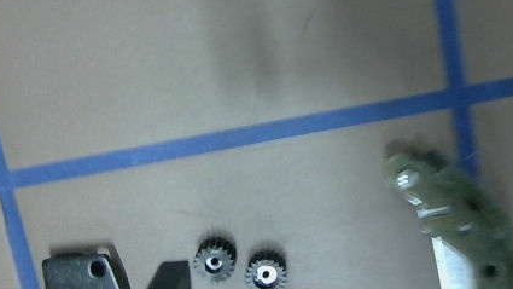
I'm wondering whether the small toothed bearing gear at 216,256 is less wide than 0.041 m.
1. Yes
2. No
1

